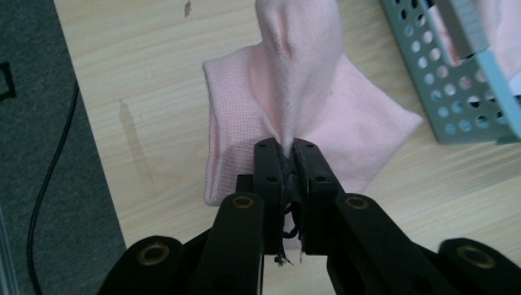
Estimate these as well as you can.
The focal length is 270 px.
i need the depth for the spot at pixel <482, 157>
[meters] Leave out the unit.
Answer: 0.242
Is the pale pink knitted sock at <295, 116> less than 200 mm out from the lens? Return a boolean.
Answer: True
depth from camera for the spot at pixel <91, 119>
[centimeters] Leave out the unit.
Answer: 22.9
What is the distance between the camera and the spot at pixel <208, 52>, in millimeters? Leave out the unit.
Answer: 240
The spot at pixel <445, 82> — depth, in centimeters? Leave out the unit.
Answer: 20.8
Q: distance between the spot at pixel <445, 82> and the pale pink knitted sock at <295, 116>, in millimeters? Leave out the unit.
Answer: 166
